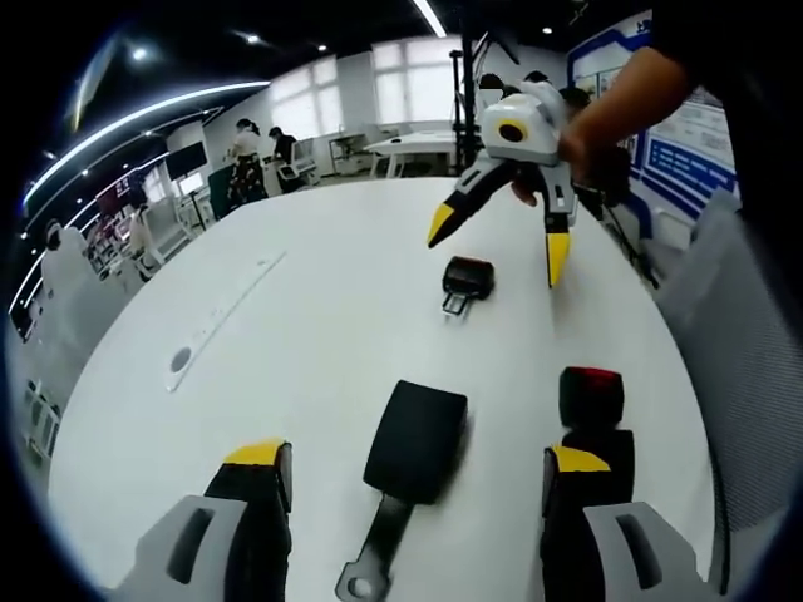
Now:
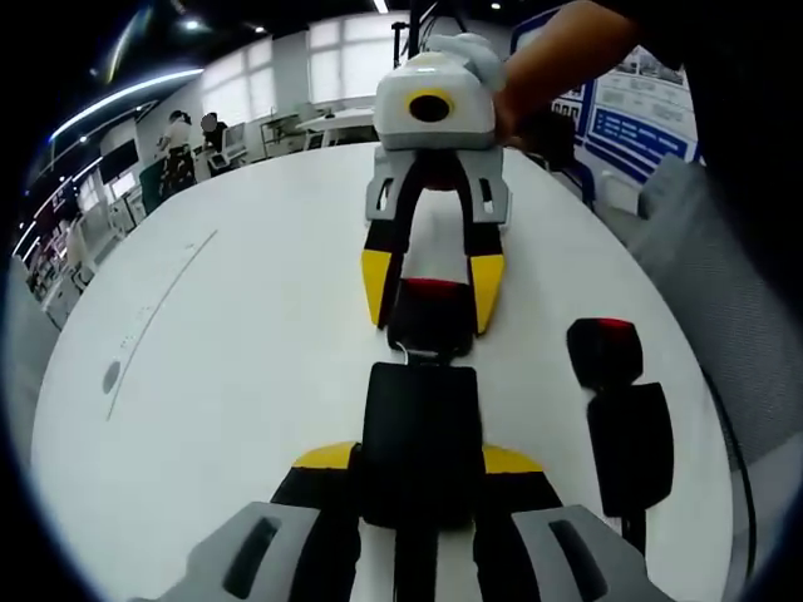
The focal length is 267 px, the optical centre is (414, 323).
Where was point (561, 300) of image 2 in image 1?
[567, 347]
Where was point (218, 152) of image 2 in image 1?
[288, 164]
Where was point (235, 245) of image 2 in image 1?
[303, 269]
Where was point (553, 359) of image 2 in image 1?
[545, 397]
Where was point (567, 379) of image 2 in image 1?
[553, 415]
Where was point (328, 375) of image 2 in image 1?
[366, 386]
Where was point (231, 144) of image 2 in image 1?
[300, 158]
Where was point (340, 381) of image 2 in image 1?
[374, 392]
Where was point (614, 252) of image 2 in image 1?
[637, 301]
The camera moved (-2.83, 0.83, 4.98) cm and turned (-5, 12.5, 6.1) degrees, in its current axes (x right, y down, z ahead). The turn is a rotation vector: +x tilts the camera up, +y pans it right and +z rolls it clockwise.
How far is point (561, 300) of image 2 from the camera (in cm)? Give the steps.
Match in image 1: (567, 347)
Lens distortion: too large to triangulate
Depth ≈ 19.5 cm
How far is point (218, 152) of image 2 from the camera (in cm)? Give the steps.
Match in image 1: (288, 164)
Lens distortion: too large to triangulate
Depth ≈ 221.7 cm
